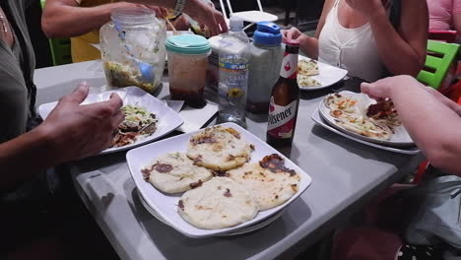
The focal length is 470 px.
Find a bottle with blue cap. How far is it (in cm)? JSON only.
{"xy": [233, 73], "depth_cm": 94.9}
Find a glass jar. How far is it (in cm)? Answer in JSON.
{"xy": [133, 48], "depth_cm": 106.8}
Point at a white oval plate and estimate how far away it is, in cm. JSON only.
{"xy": [171, 200], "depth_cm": 75.1}
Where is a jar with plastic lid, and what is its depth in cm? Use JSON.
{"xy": [264, 66], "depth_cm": 98.1}
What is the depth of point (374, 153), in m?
0.948
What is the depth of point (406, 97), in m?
0.885
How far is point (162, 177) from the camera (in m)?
0.772
